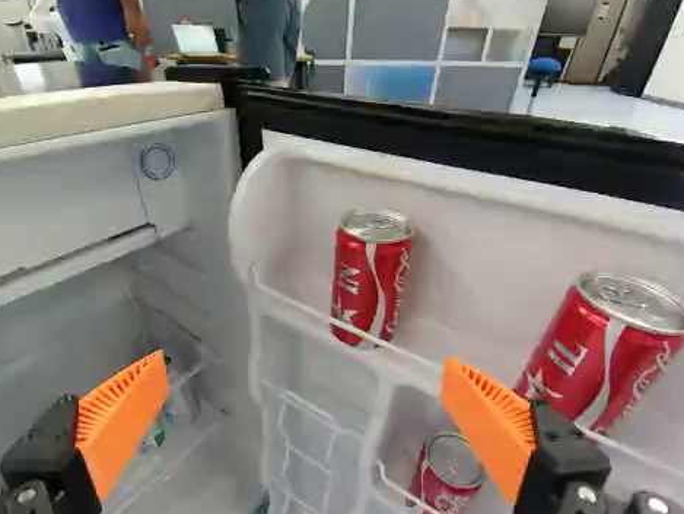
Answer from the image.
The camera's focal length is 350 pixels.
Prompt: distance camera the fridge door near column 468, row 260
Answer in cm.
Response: Looks like 27.4 cm.

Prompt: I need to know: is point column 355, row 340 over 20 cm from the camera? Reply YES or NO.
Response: YES

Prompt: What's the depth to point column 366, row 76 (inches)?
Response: Close to 134.4 in.

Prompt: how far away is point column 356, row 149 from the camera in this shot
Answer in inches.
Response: It's 11.2 in away.

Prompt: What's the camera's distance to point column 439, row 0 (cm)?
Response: 323.0 cm from the camera.

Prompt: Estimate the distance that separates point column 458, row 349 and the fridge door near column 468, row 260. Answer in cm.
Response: roughly 7.8 cm

